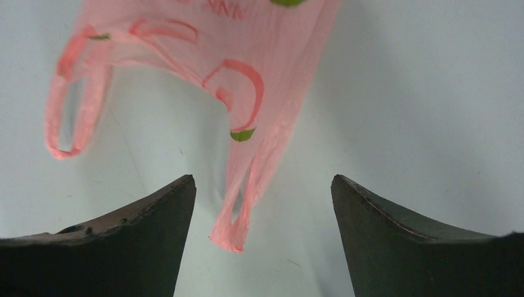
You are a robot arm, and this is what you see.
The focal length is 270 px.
| the bag @ [241, 46] forward distance from tips along the tool axis | 16.6 centimetres. |
| hand lateral shift for the bag @ [241, 46] | 2.3 centimetres to the left. |
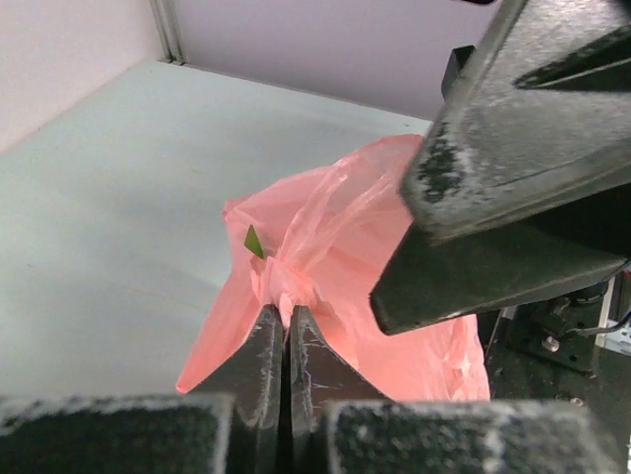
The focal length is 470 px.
| the plastic bag @ [327, 219] forward distance from tips along the tool axis | 4.0 centimetres. |
| hand lateral shift for the plastic bag @ [327, 219] | 1.4 centimetres to the right. |
